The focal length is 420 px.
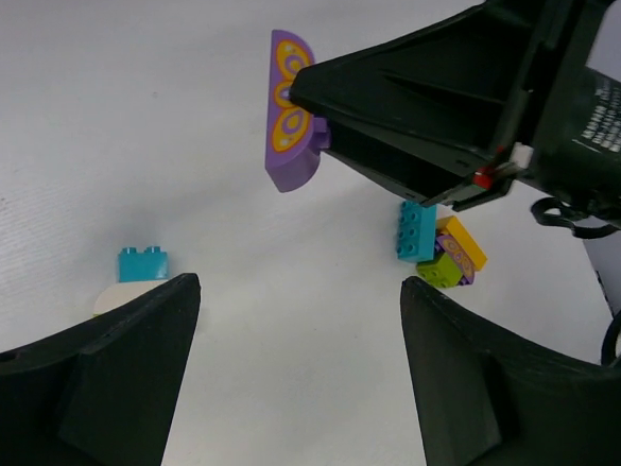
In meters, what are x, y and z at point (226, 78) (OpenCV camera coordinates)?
(-0.074, -0.137, 0.366)

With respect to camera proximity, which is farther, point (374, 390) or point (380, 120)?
point (374, 390)

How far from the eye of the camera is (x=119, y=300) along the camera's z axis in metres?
0.269

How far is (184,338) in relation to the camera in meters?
0.133

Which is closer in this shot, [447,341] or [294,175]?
[447,341]

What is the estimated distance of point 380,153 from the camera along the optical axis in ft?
0.655

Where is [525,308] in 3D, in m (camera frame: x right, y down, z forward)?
(0.264, 0.092, 0.503)

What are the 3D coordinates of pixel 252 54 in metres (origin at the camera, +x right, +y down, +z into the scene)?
(-0.054, -0.164, 0.382)

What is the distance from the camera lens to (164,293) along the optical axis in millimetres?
120

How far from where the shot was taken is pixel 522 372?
0.066 m

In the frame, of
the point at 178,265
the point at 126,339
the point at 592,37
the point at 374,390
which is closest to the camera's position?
the point at 126,339

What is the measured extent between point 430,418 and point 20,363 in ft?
0.314

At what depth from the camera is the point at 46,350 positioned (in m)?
0.079

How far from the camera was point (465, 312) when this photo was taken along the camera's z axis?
106 millimetres

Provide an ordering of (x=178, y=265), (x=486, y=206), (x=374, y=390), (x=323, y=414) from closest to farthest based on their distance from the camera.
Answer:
(x=178, y=265), (x=323, y=414), (x=374, y=390), (x=486, y=206)

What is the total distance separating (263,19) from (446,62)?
28.6cm

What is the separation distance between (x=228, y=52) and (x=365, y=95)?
0.838 ft

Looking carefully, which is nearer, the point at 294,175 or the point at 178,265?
the point at 294,175

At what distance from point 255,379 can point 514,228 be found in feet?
1.219

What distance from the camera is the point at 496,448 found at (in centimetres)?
7.1

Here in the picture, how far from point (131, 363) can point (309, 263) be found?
11.04 inches

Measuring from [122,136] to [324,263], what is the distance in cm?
19.7

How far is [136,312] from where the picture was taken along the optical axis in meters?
0.104
